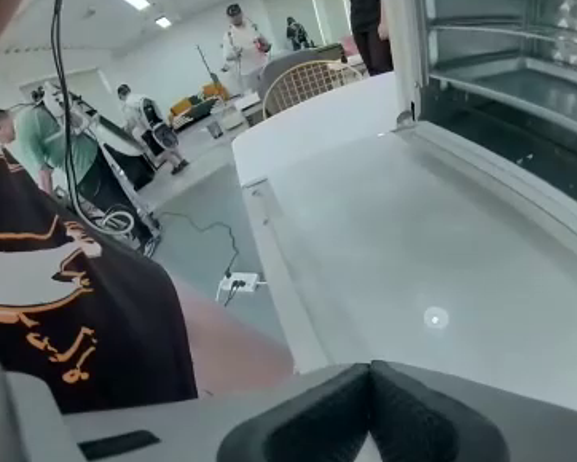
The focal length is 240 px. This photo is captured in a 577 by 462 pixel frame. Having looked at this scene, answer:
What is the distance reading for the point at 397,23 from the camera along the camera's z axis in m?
0.201

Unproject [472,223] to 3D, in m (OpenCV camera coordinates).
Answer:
(0.155, -0.008, 0.164)

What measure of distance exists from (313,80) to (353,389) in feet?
4.549

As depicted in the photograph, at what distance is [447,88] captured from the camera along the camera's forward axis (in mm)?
229

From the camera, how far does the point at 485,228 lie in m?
0.155

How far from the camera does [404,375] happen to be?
7.7cm

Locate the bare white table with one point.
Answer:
[392,255]

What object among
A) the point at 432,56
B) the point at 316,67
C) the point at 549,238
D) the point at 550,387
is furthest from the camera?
the point at 316,67

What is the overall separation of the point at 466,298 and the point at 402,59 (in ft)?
0.893

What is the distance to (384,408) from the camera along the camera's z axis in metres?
0.078

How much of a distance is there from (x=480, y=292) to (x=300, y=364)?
142 millimetres

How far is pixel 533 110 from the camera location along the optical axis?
0.136 meters

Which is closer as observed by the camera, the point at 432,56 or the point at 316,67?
the point at 432,56

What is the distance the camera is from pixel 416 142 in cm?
27.5

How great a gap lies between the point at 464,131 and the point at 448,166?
0.058m

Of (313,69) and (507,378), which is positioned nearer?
(507,378)

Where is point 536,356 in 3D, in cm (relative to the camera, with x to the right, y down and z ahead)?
(14.7, 8.1, 8.5)

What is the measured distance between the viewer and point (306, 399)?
0.243 feet
